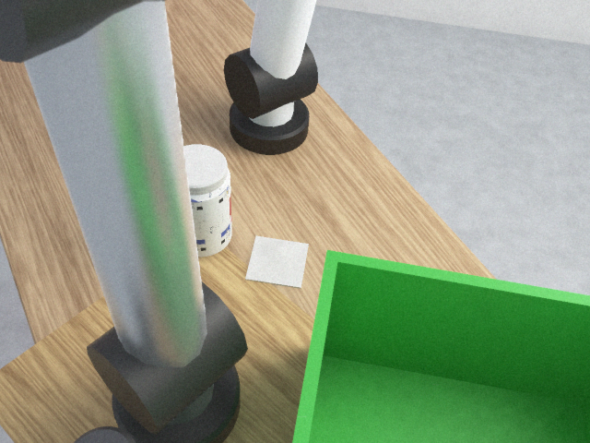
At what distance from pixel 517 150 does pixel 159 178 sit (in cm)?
216.9

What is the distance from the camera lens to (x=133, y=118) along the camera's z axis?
0.300 metres

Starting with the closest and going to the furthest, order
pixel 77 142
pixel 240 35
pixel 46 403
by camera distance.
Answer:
pixel 77 142, pixel 46 403, pixel 240 35

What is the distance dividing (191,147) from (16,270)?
25.0cm

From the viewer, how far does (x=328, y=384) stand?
62.9cm

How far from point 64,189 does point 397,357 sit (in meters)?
0.474

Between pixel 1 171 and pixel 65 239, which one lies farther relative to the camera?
pixel 1 171

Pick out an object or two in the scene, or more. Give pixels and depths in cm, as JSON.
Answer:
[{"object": "tile", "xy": [277, 262], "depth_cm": 72.9}]

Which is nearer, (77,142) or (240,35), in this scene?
(77,142)

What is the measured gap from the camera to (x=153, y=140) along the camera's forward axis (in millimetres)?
319

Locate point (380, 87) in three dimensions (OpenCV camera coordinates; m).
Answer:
(0.352, -0.554, 2.494)

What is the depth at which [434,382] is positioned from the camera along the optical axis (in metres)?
0.637

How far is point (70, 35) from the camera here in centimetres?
25.1

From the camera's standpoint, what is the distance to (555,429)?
611 millimetres

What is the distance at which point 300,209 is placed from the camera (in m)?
0.791

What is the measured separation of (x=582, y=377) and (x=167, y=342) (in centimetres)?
41.1

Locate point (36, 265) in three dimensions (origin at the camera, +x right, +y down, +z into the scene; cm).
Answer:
(-30.1, 5.1, 70.9)

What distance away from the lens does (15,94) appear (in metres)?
0.906
